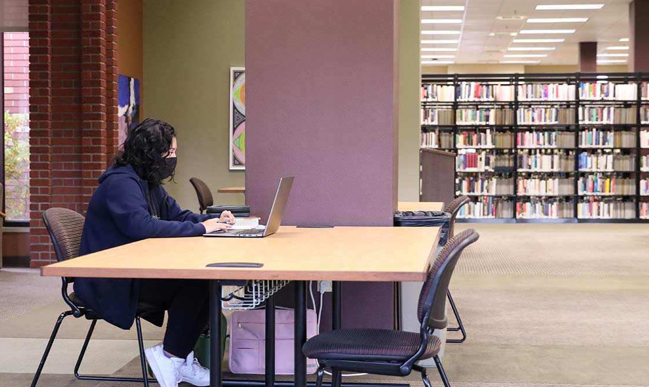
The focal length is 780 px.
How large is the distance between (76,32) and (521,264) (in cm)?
479

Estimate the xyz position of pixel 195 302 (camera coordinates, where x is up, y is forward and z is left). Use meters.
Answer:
(-0.44, 3.14, 0.52)

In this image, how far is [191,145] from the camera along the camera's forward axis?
8.65 m

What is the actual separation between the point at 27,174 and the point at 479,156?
7.40 metres

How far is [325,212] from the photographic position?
3.89m

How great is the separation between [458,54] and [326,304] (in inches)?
616

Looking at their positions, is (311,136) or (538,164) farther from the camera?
(538,164)

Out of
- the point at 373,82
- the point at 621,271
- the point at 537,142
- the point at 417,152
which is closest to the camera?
the point at 373,82

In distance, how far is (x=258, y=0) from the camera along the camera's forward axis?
3.89m

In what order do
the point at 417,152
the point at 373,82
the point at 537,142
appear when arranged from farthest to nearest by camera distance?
the point at 537,142 → the point at 417,152 → the point at 373,82

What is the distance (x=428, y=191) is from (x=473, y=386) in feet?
14.7

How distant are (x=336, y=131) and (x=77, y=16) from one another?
4307 mm

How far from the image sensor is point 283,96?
3895mm

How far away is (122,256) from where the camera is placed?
254cm

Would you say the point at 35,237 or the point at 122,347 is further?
the point at 35,237

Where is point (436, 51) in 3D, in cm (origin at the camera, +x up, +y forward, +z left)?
(330, 1826, -261)

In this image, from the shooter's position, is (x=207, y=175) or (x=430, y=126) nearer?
(x=207, y=175)

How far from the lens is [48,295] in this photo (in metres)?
5.93

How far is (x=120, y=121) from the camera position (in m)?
7.77

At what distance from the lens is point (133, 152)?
3.32 metres

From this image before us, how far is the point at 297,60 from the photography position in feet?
12.7

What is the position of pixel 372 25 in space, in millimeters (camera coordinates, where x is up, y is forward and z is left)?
(820, 3831, -236)

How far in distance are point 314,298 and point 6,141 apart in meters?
5.05
